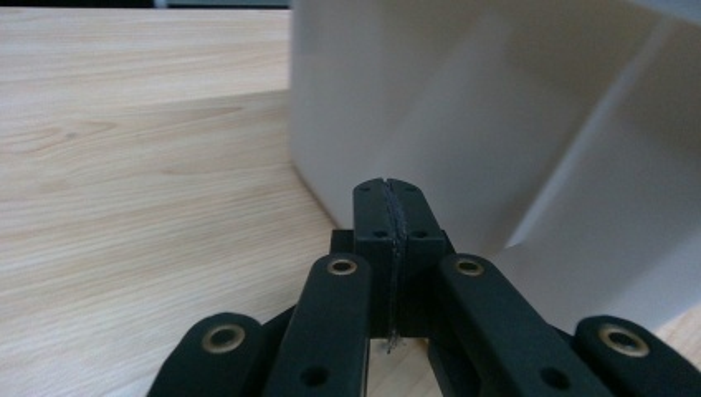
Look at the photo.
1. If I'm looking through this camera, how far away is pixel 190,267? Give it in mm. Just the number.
144
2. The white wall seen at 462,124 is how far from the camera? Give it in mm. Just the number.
85
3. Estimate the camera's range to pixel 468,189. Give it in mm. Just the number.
91
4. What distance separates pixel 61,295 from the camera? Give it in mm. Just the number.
128
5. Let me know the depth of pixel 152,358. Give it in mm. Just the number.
117
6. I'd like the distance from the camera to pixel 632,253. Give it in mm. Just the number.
70
